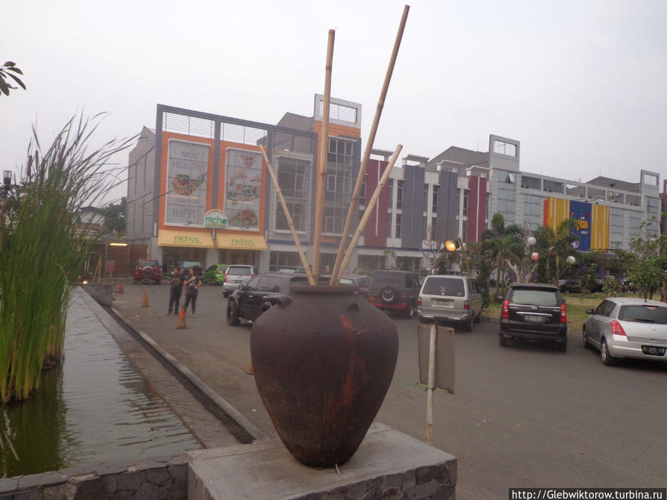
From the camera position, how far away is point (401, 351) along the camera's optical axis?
10567 mm

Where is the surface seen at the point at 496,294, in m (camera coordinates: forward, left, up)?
(24.05, -8.01, -2.18)

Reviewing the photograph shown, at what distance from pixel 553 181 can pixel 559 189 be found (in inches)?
90.7

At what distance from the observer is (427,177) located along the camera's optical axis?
51.1 metres

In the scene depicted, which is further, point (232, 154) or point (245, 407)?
point (232, 154)

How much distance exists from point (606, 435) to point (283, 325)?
444cm

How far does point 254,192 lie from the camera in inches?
1614

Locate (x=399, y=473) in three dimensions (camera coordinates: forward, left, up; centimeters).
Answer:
(332, -45, -152)

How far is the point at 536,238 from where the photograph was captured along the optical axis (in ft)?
97.7

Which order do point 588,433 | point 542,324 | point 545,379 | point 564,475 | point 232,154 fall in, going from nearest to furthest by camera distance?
point 564,475, point 588,433, point 545,379, point 542,324, point 232,154

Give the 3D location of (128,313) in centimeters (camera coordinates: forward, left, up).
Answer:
(1502, 629, -196)

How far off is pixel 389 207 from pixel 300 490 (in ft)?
153

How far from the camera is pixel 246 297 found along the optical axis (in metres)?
13.1

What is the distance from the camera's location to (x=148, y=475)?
3339 millimetres

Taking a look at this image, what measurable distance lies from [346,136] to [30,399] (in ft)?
143

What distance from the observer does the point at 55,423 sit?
4.70 meters

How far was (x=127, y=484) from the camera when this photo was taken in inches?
129

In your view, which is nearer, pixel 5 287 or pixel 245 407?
pixel 5 287

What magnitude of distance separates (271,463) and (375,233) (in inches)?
1770

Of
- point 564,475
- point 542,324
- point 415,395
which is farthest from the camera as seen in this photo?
point 542,324

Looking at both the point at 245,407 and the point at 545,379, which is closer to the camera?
the point at 245,407

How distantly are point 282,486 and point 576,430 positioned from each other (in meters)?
4.10

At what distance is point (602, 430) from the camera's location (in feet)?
18.7
